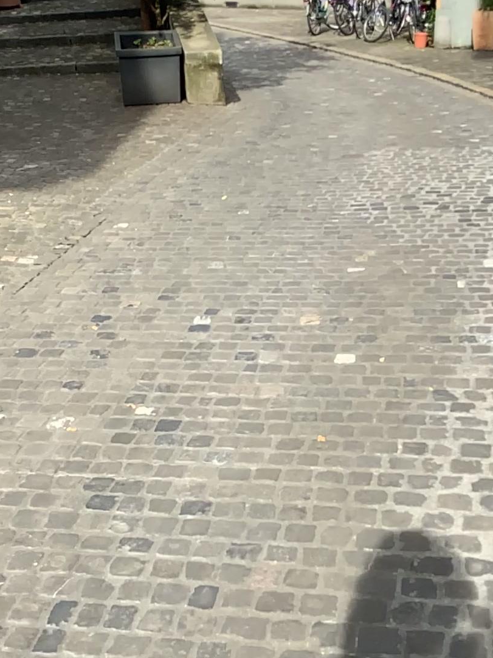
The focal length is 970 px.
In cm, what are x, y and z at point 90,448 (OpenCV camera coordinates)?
(-52, 40, 322)

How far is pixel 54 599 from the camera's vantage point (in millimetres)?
2471

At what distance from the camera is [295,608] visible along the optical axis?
7.81ft

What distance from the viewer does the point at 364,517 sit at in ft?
9.01

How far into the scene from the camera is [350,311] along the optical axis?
4.31 meters

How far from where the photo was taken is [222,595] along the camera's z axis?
245 centimetres

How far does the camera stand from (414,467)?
299 cm

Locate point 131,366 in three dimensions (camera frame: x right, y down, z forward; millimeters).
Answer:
(-459, 151, 3850)

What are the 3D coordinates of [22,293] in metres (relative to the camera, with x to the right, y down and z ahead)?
(-1.10, -0.17, 4.71)

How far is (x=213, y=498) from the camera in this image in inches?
114

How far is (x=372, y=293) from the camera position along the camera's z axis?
4.53 m

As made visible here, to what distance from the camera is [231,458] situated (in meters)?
3.12
